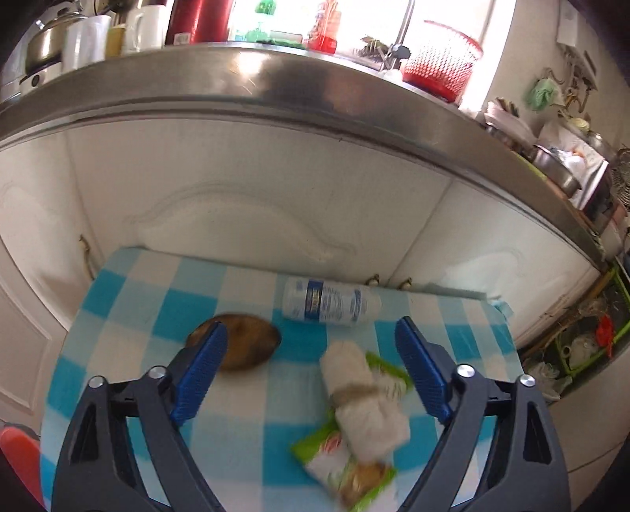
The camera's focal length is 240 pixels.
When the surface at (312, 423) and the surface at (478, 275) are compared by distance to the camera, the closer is the surface at (312, 423).
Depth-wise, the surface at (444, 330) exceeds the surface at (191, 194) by 69 millimetres.
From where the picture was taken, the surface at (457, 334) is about 268 millimetres away.
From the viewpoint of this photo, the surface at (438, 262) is 289 millimetres away.
